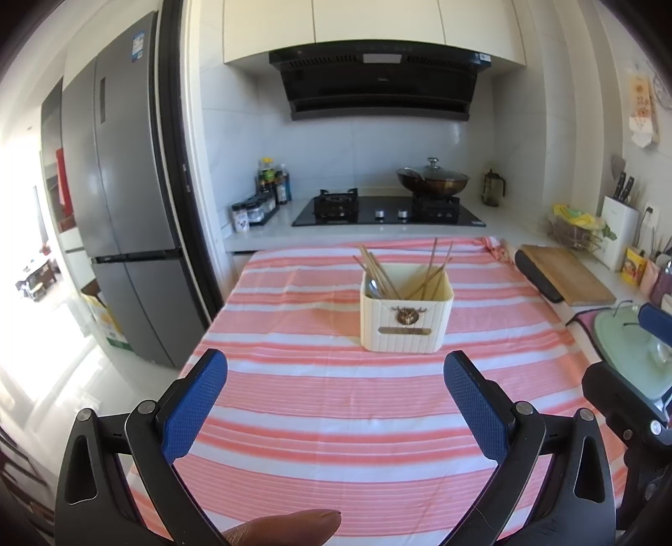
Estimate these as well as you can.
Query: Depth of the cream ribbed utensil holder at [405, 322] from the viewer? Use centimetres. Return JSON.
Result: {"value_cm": 42.9}
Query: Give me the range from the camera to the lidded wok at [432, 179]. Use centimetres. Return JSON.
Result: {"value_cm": 88.0}
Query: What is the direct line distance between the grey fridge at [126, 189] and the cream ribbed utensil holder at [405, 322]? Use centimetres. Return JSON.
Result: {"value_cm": 112.4}
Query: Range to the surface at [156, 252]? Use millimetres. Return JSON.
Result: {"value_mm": 905}
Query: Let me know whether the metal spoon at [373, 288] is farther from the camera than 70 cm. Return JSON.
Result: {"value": false}
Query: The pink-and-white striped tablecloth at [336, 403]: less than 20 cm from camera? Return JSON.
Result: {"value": false}
